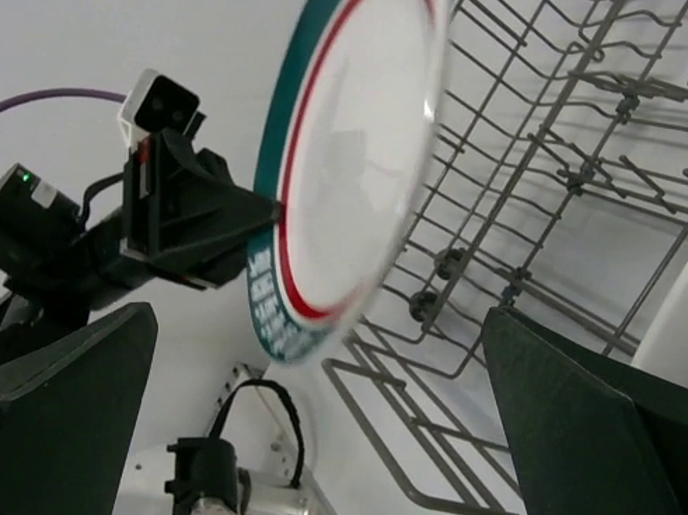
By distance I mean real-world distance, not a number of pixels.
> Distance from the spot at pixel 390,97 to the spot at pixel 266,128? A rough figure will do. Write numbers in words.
five inches
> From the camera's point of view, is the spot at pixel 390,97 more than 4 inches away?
yes
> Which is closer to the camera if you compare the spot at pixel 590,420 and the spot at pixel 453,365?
the spot at pixel 590,420
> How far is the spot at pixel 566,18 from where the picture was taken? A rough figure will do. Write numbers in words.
twenty-three inches
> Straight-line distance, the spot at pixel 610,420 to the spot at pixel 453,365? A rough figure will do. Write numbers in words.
nineteen inches
